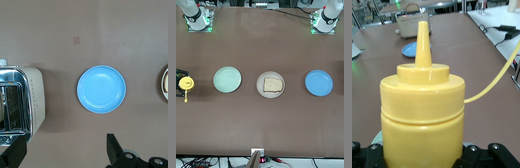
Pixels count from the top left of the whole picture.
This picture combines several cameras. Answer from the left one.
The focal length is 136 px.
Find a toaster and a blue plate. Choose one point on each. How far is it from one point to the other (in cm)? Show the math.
Toaster: pixel (11, 102), depth ≈ 42.4 cm
Blue plate: pixel (101, 89), depth ≈ 57.3 cm
Gap across the image ≈ 31.1 cm
Depth gap = 57.3 − 42.4 = 14.9 cm
Distance = √(gap across the image² + depth gap²) = √(31.1² + 14.9²) = 34.5 cm
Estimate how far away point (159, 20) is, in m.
0.54
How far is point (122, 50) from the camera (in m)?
0.56
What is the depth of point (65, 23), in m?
0.55
